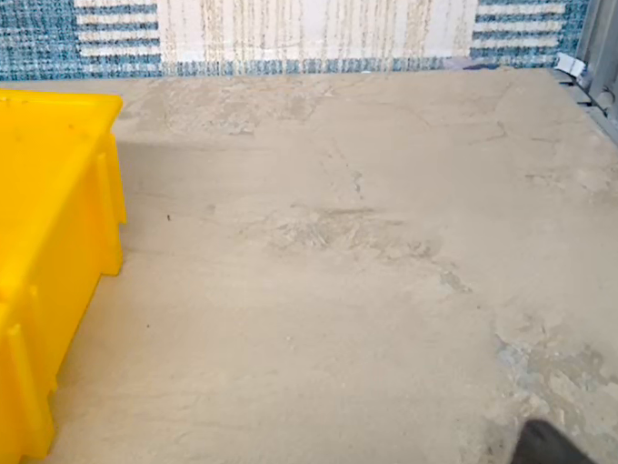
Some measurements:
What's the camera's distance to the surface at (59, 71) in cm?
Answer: Somewhere near 48.7 centimetres.
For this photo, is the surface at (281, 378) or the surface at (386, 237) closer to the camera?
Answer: The nearer one is the surface at (281, 378).
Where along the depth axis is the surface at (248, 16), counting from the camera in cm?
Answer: The surface at (248, 16) sits about 47.9 centimetres away.
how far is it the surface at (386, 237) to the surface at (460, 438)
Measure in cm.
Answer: roughly 10.6 centimetres
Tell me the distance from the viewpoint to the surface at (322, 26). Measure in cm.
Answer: It's roughly 49.2 centimetres from the lens.
